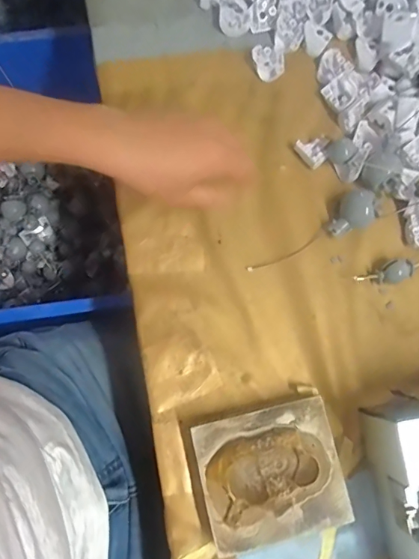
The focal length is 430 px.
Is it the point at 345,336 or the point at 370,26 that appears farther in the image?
the point at 370,26

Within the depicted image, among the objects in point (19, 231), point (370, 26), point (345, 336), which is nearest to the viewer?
point (345, 336)

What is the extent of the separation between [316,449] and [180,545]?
14.2 cm

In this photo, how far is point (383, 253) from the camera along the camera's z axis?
42.5 centimetres

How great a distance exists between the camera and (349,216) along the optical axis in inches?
16.27

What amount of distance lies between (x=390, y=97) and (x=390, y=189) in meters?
0.099

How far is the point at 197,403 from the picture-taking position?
0.390 m

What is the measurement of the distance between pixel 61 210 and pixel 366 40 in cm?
50.4

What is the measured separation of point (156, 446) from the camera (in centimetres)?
38.1

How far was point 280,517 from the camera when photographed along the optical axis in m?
0.352

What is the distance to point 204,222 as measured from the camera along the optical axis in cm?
41.9

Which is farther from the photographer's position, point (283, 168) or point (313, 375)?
point (283, 168)

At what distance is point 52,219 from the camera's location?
702mm

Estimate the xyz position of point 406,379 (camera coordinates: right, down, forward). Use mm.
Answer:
(184, 93, 403)

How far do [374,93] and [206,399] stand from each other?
349 millimetres

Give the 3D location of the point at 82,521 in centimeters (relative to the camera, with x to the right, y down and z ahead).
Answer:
(-10.5, 20.0, 35.6)

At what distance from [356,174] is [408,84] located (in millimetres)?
113

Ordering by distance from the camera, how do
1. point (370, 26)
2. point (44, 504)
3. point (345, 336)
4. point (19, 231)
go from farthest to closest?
point (19, 231) → point (370, 26) → point (345, 336) → point (44, 504)

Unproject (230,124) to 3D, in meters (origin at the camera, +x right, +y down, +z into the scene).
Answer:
(0.022, -0.159, 0.442)

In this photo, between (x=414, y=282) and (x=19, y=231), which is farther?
(x=19, y=231)

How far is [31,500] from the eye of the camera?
0.302 metres

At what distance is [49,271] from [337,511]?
22.19 inches

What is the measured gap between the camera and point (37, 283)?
724 mm
